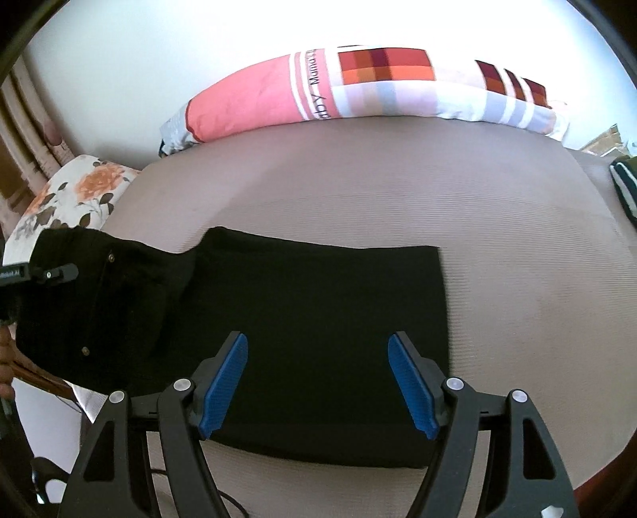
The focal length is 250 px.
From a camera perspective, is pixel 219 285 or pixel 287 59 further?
pixel 287 59

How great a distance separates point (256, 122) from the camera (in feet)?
1.526

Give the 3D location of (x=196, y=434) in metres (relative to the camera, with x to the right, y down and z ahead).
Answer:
(-0.037, 0.050, 0.056)

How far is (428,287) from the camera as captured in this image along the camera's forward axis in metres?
0.218

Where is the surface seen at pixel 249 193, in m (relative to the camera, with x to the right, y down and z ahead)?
(-0.104, -0.120, 0.358)

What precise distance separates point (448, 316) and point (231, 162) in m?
0.446

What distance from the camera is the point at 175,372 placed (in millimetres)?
219

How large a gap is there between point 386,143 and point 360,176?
0.102m

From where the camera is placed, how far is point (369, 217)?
282mm

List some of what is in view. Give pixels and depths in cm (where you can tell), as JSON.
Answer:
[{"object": "floral pillow", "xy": [76, 191]}, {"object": "taupe bed", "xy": [398, 179], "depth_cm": 30.7}]

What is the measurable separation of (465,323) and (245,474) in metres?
0.246

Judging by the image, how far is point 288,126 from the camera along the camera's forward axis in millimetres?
462

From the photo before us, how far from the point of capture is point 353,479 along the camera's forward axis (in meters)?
0.143

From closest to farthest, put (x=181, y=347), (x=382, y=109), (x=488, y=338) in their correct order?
(x=488, y=338) → (x=181, y=347) → (x=382, y=109)

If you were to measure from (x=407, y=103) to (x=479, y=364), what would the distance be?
0.440 m

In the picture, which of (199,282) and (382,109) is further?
(382,109)

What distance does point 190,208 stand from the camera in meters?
0.379

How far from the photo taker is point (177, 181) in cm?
45.5
